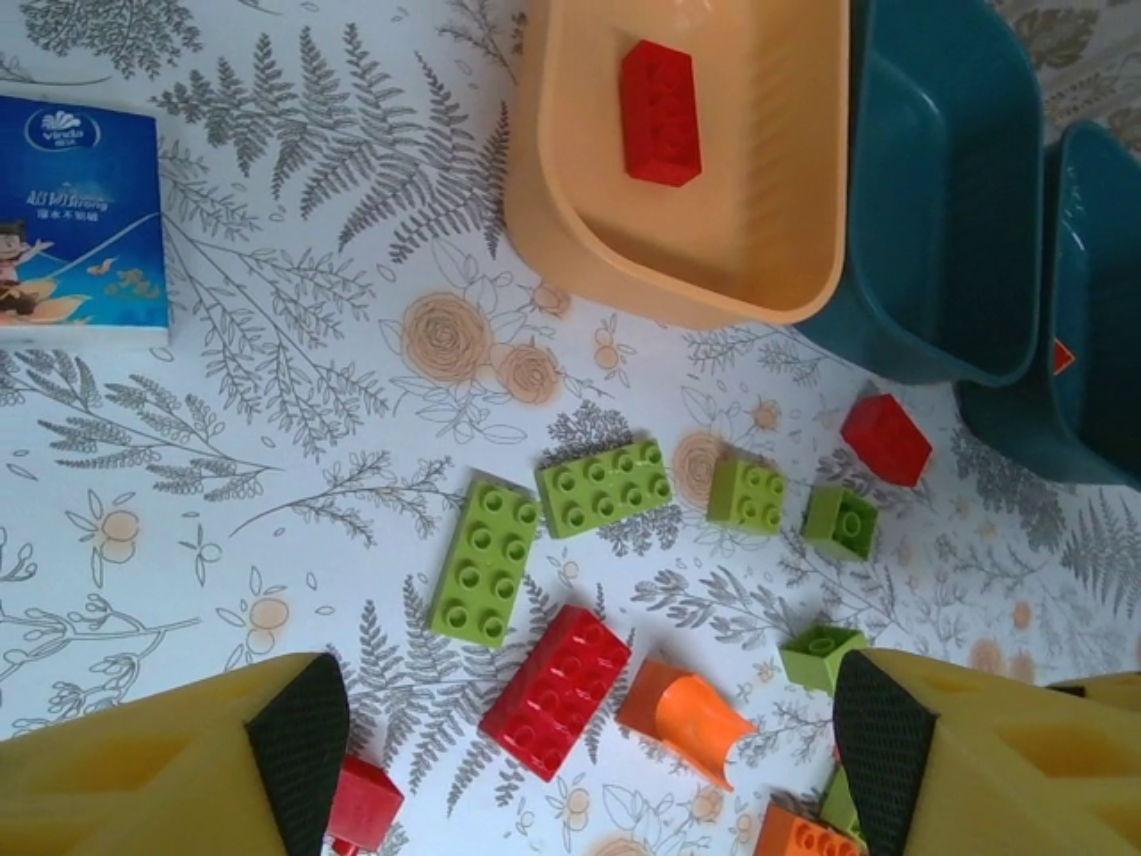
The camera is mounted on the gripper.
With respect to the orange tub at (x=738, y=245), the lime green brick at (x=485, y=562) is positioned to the left in the frame.
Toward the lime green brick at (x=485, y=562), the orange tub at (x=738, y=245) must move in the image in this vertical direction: down.
